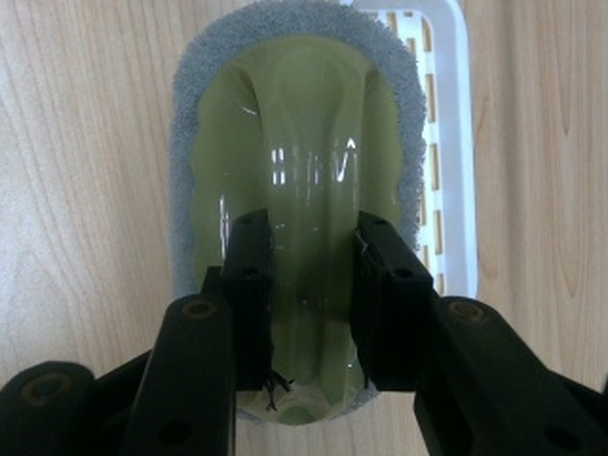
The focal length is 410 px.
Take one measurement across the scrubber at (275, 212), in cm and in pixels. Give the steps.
Physical size: about 7.3 cm
Endpoints: (171, 212), (417, 212)
Apparent size = 417 - 171 = 246 px
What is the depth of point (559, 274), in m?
0.249
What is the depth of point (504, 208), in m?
0.230
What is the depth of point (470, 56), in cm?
21.2
